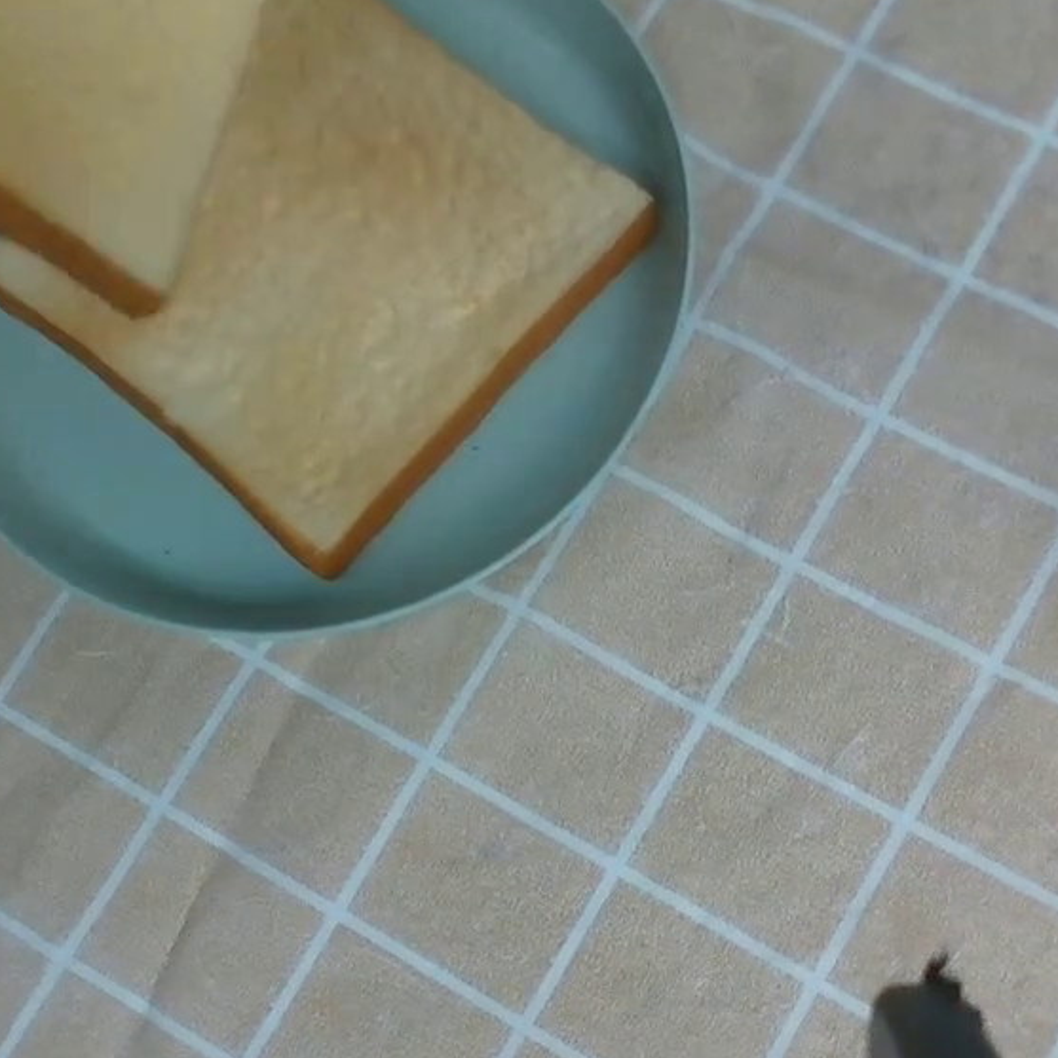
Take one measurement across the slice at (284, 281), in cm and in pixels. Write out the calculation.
True size ≈ 10.9 cm
Opposite edges: (156, 420), (475, 76)
Size in pixels = √((475 − 156)² + (420 − 76)²) = 469 px
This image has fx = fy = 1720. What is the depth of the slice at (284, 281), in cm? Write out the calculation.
Depth = focal length × true size / size in pixels = 1720 × 10.9 / 469 = 40.0 cm
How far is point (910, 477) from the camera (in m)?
0.391
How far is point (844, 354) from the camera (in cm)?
40.0
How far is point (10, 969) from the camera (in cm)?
39.3
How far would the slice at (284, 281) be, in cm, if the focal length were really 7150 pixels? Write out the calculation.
Depth = focal length × true size / size in pixels = 7150 × 10.9 / 469 = 166.2 cm
